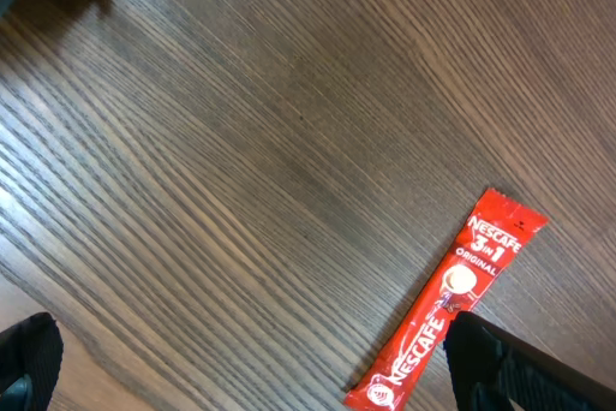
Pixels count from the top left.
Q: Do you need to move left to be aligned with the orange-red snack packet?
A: No
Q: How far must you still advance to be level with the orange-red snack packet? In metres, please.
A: Along where the gripper points, the separation between its tips and the orange-red snack packet is 0.116 m.
